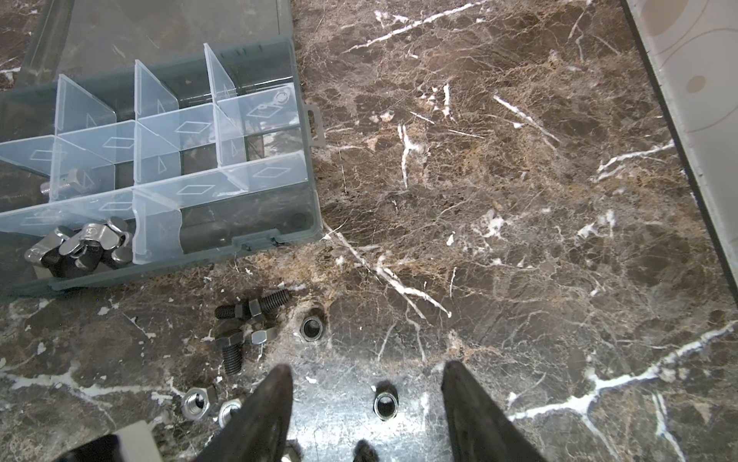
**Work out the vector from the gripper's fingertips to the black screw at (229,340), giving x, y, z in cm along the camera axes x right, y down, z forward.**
-12.2, 4.0, 13.1

